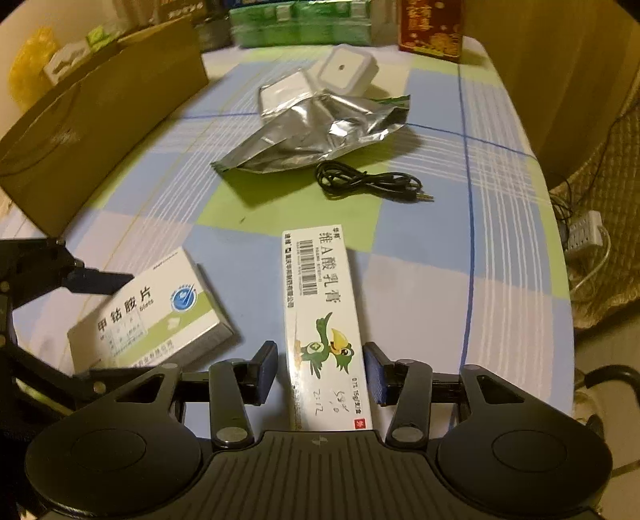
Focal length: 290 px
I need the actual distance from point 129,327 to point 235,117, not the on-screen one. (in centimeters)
28.0
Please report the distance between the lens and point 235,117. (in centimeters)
32.4
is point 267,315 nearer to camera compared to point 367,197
yes
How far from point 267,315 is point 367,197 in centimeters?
12.4
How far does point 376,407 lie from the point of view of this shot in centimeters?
14.4
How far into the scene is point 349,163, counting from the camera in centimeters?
25.8
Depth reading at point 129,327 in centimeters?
16.7
